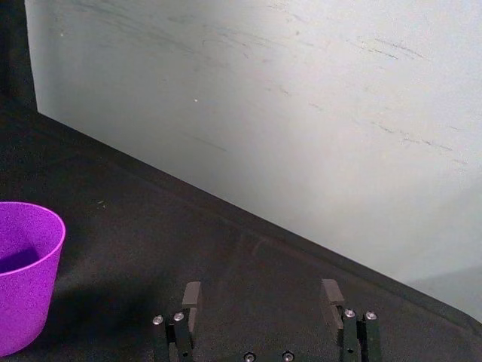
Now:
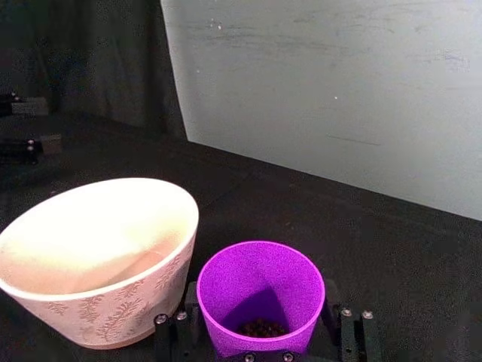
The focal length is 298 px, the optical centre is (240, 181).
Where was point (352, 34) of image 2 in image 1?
[216, 47]
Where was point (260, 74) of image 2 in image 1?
[129, 58]
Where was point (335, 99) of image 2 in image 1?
[195, 101]
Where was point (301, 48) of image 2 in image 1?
[171, 46]
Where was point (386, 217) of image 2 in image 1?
[192, 208]
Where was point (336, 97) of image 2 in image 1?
[196, 100]
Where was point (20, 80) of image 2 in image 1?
out of view
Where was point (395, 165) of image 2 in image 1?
[235, 171]
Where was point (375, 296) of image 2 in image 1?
[153, 269]
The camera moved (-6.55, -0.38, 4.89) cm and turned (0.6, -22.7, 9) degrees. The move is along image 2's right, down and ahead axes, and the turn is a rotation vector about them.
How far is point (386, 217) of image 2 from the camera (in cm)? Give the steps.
Same point in image 1: (192, 208)
Lens distortion: small
Without the rotation = (192, 208) rotated by (-0.6, 22.7, -9) degrees = (317, 210)
Shift in x = 317 - 386 = -69 px
Pixels from centre = 317 - 240 = 77 px
Depth = (focal length * move right - pixels from centre * move ahead) / shift = (298 * (-6.55) - 77 * 4.89) / (-69) = (-1951.9 - 376.53) / (-69) = -2328.43 / (-69) = 33.7 cm
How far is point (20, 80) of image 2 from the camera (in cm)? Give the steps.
Same point in image 1: out of view, so can't triangulate
Depth by eye ~ 71.6 cm
